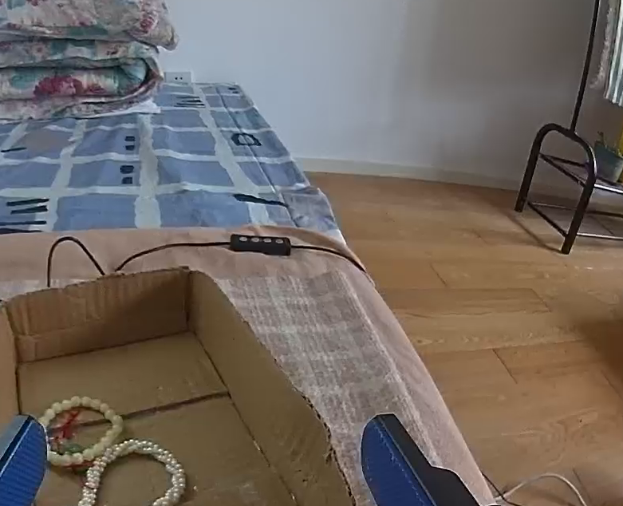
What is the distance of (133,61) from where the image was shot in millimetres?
987

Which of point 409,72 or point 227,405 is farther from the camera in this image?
point 409,72

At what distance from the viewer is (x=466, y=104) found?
178.0 centimetres

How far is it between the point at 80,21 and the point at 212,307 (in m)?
0.82

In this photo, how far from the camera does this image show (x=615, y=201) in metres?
2.04

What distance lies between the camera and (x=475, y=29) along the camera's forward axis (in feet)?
5.35

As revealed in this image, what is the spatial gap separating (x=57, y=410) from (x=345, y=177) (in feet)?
5.13

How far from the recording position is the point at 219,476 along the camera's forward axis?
11.19 inches

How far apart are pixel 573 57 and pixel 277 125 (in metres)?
1.34

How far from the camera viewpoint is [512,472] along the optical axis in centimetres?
73.2

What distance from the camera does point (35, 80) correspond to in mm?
926

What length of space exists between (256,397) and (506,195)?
1.88 metres

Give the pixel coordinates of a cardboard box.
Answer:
[7,366]

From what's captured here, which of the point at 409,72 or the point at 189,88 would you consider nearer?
the point at 189,88

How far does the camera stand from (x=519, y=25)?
165.5 cm

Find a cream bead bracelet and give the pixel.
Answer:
(83,430)

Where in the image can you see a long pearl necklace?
[135, 502]

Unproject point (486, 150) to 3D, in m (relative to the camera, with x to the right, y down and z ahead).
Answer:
(0.730, -0.419, 1.905)

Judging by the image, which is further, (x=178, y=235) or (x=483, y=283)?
(x=483, y=283)

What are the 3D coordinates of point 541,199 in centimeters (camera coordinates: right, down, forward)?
(100.7, -24.1, 196.1)
